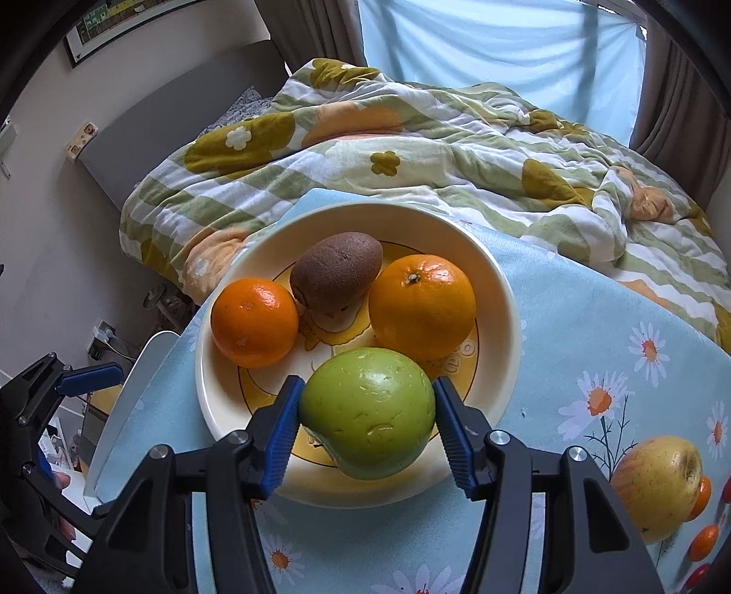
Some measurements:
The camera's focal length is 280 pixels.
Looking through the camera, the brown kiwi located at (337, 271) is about 166 mm away.
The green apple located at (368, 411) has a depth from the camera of 89 mm.
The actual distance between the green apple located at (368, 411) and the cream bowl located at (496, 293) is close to 105 mm.
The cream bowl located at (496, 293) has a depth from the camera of 149 mm.
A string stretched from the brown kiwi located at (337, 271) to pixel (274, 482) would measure 122 mm.
